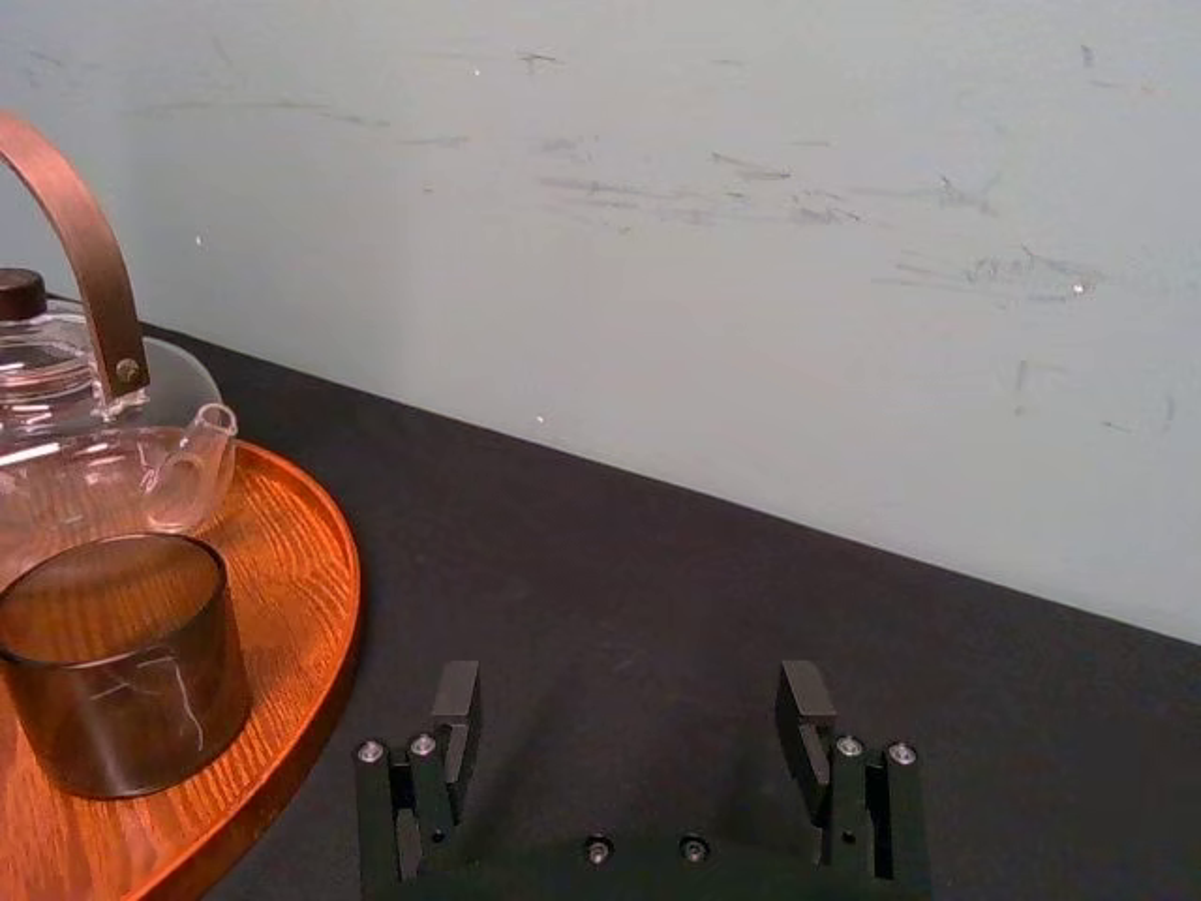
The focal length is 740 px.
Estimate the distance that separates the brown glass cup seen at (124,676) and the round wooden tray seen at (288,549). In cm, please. Around 14.3 centimetres
